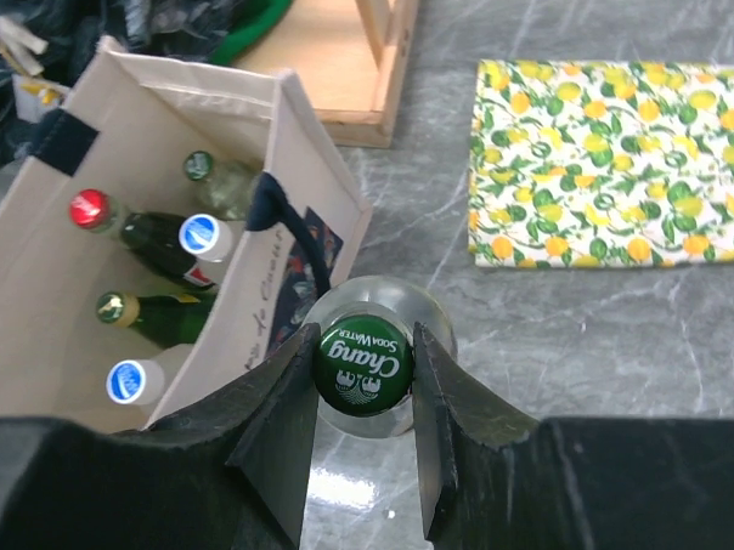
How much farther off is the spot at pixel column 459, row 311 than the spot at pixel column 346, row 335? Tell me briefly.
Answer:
The spot at pixel column 459, row 311 sits 14.5in further back.
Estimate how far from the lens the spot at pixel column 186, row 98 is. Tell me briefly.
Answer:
I'd estimate 13.9in.
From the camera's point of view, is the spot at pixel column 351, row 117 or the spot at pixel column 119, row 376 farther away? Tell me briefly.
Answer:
It's the spot at pixel column 351, row 117.
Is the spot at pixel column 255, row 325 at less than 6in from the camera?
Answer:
no
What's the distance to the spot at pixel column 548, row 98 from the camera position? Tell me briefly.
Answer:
Approximately 20.3in.
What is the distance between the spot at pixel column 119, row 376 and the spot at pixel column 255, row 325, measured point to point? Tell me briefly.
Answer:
It's about 3.8in.
